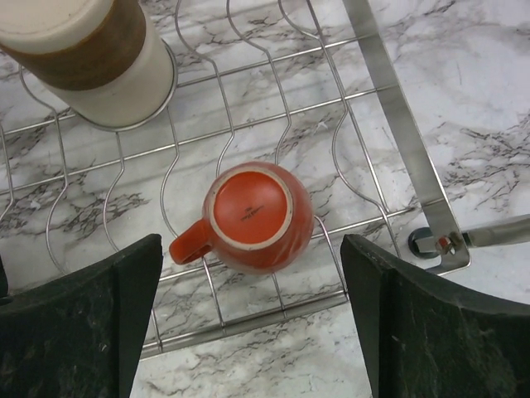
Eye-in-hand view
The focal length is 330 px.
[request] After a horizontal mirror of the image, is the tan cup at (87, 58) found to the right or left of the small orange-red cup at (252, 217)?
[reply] right
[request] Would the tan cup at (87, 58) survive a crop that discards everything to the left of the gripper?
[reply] no
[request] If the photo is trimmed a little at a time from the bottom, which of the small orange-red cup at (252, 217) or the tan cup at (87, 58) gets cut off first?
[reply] the small orange-red cup
